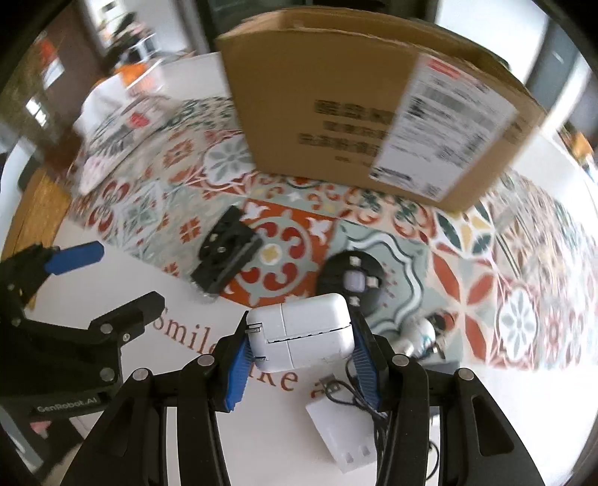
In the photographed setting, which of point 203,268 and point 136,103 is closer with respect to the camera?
point 203,268

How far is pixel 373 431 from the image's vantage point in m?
0.124

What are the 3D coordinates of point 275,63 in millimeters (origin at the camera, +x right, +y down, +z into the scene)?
(-17, -121, 105)

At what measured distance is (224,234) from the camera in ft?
0.521

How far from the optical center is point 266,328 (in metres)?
0.090

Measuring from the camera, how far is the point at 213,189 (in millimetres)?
233

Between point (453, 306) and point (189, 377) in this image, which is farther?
point (453, 306)

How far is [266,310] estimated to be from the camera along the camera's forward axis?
9.2cm

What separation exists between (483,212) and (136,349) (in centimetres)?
41.0

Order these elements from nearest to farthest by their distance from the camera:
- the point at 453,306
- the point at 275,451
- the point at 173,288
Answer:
the point at 275,451 < the point at 453,306 < the point at 173,288

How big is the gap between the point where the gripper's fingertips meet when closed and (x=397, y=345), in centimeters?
7.5

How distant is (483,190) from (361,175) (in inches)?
4.66

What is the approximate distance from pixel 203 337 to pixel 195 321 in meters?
0.016

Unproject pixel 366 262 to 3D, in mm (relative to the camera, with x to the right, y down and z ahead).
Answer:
(48, 4, 168)

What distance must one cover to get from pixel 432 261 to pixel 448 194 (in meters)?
0.065

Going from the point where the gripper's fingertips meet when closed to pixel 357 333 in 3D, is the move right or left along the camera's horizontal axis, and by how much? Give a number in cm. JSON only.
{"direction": "right", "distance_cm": 2.2}

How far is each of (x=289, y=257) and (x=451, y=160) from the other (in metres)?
0.160

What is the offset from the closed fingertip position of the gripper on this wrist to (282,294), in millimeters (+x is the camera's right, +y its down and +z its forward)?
(-18, -6, 60)

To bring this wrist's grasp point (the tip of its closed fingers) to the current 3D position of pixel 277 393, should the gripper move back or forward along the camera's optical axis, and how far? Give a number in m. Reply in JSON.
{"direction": "forward", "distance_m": 0.032}

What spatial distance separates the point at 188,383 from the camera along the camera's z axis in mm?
60

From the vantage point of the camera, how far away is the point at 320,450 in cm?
14.0

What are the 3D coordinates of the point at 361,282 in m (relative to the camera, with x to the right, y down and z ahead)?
(0.042, 0.018, 0.161)

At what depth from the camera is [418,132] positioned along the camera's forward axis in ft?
0.427

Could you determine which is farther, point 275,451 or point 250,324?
point 275,451

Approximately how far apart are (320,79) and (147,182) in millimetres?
259

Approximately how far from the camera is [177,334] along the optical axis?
0.594 feet

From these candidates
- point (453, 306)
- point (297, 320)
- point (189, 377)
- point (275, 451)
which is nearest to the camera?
point (189, 377)
